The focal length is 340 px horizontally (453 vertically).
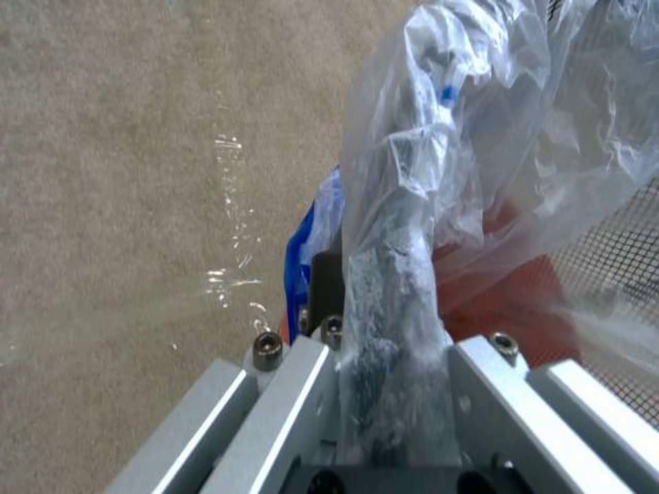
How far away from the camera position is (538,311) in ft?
0.67

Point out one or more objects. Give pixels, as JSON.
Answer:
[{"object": "clear liner bag", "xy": [481, 123]}]

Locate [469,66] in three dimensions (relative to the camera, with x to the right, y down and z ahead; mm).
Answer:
(48, -46, 115)

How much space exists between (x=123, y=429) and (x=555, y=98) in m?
0.44

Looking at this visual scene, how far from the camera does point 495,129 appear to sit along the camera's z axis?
133 mm

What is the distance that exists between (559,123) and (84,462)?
0.45 meters

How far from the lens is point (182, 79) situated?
1.788ft

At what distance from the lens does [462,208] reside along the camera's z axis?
0.465ft

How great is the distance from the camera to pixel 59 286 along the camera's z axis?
0.38m

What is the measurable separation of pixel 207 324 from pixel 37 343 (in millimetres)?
174

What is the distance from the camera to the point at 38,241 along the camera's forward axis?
1.272 ft

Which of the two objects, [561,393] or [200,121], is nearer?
[561,393]

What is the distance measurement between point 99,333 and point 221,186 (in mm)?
216

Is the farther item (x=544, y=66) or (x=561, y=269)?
(x=561, y=269)

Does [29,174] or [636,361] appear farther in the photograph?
[29,174]

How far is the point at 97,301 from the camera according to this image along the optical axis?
392 millimetres

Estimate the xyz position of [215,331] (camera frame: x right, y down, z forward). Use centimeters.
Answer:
(-14.7, 8.4, 43.7)

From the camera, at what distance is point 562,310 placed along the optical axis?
0.658 ft
